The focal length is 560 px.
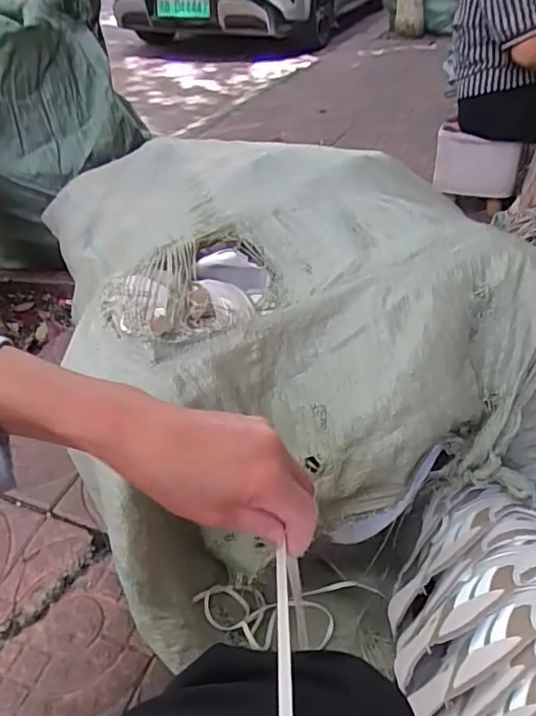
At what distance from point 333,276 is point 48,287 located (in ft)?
2.968

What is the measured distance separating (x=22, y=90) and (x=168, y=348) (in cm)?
92.8

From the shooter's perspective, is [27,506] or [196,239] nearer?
[196,239]

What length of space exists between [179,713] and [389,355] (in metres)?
0.410

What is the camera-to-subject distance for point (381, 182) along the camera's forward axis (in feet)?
2.645

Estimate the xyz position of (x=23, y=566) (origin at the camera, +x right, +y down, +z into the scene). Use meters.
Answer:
(-0.350, 0.301, 0.803)

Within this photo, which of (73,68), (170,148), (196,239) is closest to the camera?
(196,239)

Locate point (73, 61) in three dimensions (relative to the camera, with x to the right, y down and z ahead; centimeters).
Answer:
(-41.1, -62.7, 126.1)

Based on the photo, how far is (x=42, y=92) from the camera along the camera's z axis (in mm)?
1235

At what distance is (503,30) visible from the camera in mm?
1602

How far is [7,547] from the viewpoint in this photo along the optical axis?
82.9 centimetres

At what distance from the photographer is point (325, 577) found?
2.405ft

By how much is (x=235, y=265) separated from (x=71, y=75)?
0.801m

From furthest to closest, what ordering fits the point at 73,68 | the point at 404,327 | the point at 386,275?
the point at 73,68 > the point at 386,275 > the point at 404,327

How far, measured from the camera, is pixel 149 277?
2.253ft

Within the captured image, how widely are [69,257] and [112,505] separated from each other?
0.638 metres

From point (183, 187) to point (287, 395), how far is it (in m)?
0.423

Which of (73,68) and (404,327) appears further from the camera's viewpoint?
(73,68)

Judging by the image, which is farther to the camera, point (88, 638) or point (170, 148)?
point (170, 148)

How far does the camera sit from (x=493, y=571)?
1.967 feet

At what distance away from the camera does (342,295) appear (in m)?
0.666

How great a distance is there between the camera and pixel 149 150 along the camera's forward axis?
3.441ft

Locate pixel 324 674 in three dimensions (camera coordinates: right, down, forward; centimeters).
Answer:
(3.2, 18.0, 30.3)
